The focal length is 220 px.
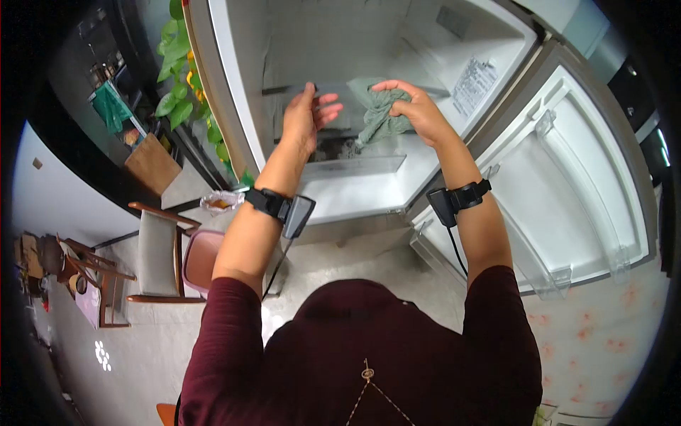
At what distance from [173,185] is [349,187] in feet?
5.467

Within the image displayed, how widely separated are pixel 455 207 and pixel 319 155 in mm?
585

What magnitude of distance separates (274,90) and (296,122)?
0.089 meters

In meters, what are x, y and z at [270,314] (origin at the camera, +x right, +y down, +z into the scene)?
(-0.490, 0.616, 1.299)

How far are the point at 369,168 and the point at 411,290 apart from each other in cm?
98.7

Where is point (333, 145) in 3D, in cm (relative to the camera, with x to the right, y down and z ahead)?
(-4.3, -29.7, 80.7)

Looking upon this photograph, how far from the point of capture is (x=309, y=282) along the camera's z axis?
1382 millimetres

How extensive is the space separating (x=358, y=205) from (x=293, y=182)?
1.508 ft

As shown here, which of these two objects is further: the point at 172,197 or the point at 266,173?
the point at 172,197

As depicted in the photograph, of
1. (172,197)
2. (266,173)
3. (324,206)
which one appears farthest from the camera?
(172,197)

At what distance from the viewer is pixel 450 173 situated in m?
0.321

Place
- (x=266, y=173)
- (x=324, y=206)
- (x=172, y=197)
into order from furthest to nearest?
1. (x=172, y=197)
2. (x=324, y=206)
3. (x=266, y=173)

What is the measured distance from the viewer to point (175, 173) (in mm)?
1557

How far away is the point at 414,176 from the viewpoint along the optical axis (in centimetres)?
67.7

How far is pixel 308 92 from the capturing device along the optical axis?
12.88 inches

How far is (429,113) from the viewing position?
0.919 feet

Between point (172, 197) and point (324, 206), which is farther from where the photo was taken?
point (172, 197)

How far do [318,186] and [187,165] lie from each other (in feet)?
5.350

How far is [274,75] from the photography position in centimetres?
53.9

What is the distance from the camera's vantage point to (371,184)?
2.604 ft

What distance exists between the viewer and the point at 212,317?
0.219 m

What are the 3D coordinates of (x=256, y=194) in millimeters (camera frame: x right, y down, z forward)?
(-130, -41, 305)
